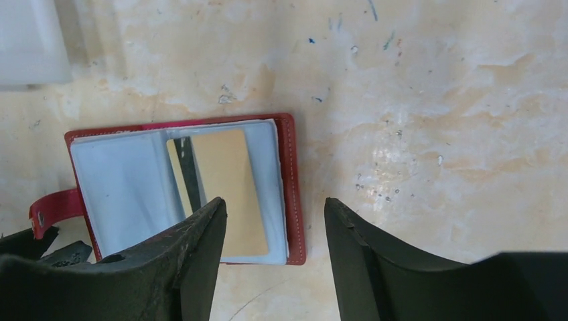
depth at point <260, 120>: 17 centimeters
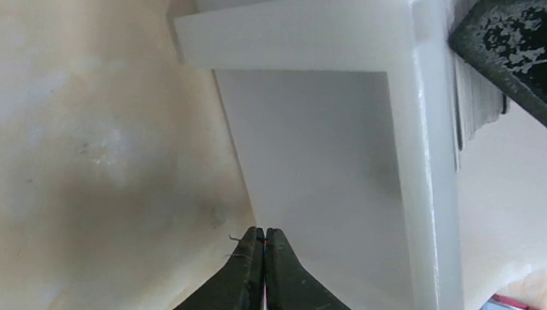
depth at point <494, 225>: 19 centimeters
